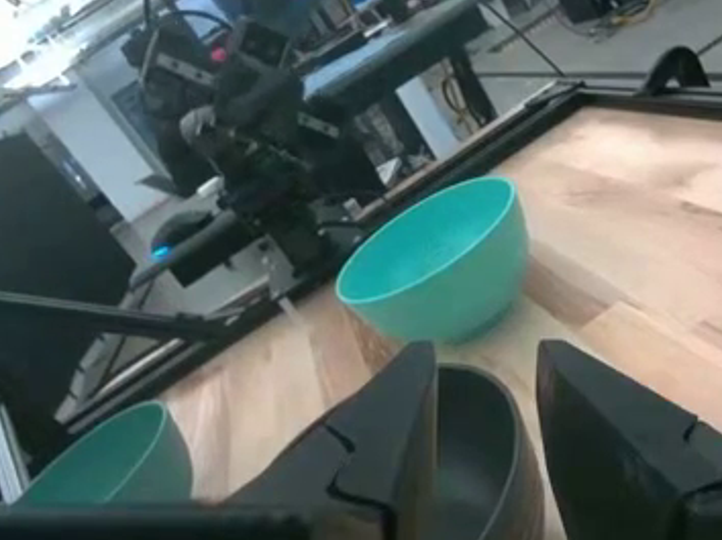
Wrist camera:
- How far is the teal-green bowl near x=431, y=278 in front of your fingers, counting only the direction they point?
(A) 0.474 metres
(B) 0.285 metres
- (B) 0.285 metres
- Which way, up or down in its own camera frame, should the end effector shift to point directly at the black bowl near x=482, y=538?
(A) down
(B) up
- (A) down
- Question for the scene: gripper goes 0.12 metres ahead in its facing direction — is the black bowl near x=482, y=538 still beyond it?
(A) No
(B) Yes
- (A) No
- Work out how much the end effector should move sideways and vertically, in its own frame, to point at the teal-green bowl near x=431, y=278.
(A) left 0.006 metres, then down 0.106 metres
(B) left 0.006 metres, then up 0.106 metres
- (A) left 0.006 metres, then down 0.106 metres
